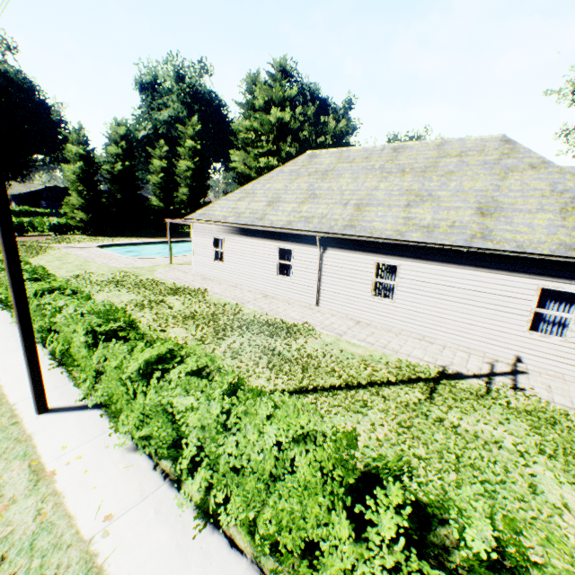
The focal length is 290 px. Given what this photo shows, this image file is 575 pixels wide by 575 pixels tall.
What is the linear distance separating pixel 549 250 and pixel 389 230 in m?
4.64

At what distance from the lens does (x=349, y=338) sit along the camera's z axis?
10227 mm

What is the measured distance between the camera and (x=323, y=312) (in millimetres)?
12734

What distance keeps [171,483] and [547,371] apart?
34.5 ft

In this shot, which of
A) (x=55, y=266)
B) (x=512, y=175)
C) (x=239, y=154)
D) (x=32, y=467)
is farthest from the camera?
(x=239, y=154)

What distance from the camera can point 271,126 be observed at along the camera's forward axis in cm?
4128

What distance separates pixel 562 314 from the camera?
8.30 metres

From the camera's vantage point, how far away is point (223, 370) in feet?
15.4

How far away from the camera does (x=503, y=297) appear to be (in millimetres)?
9086

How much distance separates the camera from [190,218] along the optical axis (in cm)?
1783

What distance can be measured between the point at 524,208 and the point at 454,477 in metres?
8.78

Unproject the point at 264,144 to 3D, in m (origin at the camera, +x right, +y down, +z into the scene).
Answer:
(-3.27, -20.45, 41.03)

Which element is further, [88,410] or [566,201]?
[566,201]

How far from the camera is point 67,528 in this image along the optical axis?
149 inches

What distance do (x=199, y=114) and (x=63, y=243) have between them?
35.8 metres

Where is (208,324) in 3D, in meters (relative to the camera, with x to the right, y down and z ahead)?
(-2.94, 1.39, 10.74)

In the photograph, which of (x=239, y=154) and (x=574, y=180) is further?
(x=239, y=154)

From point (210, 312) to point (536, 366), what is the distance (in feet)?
37.5

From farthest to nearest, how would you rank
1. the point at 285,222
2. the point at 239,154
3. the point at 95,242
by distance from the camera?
the point at 239,154, the point at 95,242, the point at 285,222

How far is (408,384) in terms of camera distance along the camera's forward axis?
24.9ft

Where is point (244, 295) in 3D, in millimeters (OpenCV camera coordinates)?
(-2167, 388, 14602)

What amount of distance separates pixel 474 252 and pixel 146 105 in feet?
190

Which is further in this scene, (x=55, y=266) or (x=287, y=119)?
(x=287, y=119)
